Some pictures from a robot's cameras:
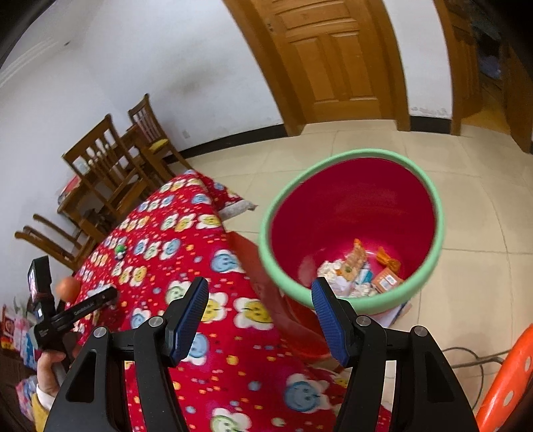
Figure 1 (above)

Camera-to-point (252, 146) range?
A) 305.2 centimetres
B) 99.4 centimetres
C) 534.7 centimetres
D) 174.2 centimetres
D
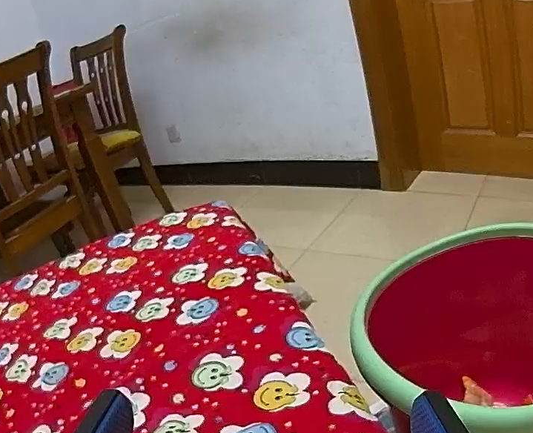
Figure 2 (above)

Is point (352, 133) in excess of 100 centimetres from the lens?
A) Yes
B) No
A
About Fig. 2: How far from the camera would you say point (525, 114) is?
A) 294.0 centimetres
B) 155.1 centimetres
B
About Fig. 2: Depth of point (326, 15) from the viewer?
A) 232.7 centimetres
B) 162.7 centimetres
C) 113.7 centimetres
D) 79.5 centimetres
B
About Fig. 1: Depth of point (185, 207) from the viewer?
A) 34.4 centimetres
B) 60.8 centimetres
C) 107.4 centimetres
A
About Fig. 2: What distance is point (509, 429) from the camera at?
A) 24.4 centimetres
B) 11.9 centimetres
A
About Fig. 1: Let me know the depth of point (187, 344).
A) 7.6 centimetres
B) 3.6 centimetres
A
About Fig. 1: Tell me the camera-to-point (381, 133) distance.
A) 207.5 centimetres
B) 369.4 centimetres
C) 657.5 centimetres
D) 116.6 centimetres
D
